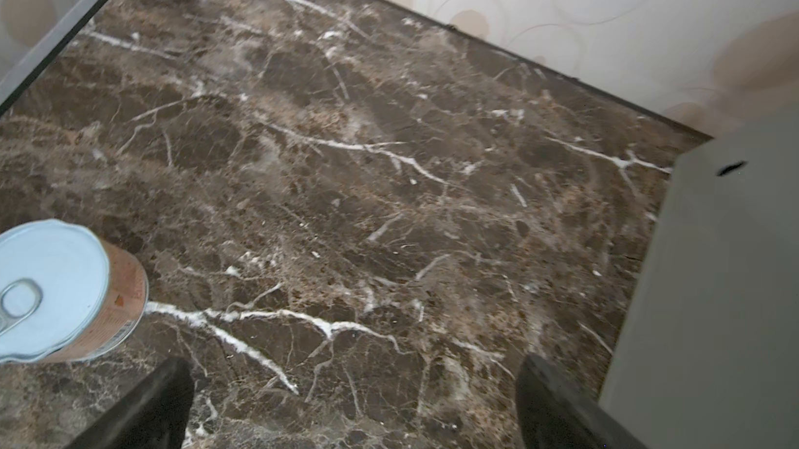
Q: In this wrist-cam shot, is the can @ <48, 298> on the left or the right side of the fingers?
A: To grasp the can @ <48, 298>, the jaws have to slide left.
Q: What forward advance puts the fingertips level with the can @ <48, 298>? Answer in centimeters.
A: Along the tool axis, the can @ <48, 298> sits beyond the tool tip by 8.2cm.
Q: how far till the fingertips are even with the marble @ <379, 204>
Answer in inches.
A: Along the tool axis, the marble @ <379, 204> sits beyond the tool tip by 8.4in.
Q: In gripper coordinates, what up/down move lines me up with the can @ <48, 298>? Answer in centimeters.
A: The up/down move of the end effector in its own frame that lines it up with the can @ <48, 298> is 4.8cm down.
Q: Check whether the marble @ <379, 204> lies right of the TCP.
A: Yes
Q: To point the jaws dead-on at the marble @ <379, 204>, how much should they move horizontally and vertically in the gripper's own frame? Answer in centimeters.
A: The alignment correction needed for the marble @ <379, 204> in gripper coordinates is 3.1cm right and 6.4cm down.
